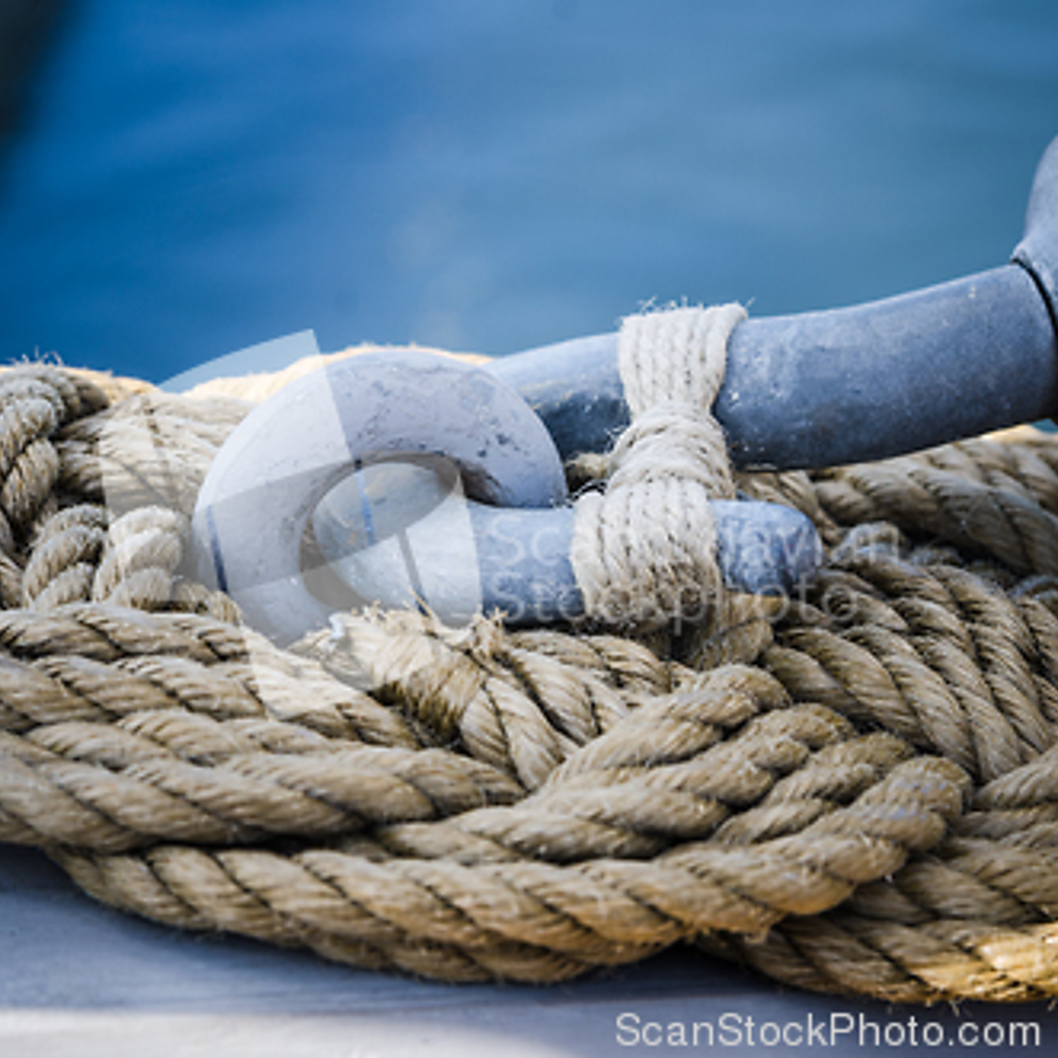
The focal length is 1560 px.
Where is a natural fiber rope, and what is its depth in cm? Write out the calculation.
Pixel: (660, 477)
Endpoints: (634, 628), (688, 308)
Size in the image = √((688 - 634)² + (628 - 308)²) = 325 px
Real size ≈ 11.0 cm
Distance from the camera = focal length × real size / size in the image = 1560 × 11.0 / 325 = 52.8 cm
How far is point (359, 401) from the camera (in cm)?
52.2
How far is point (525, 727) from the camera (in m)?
0.49
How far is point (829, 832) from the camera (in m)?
0.46
